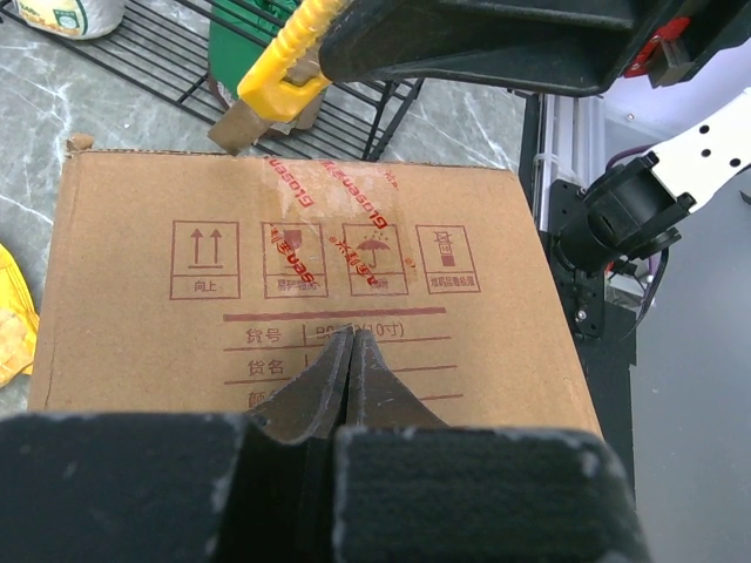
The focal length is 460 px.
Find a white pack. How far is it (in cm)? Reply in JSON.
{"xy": [87, 24], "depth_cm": 46.7}
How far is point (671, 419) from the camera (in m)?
0.475
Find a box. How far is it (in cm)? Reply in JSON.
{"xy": [204, 275], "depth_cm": 15.0}
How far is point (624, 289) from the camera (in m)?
0.518
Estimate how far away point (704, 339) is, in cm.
52.9
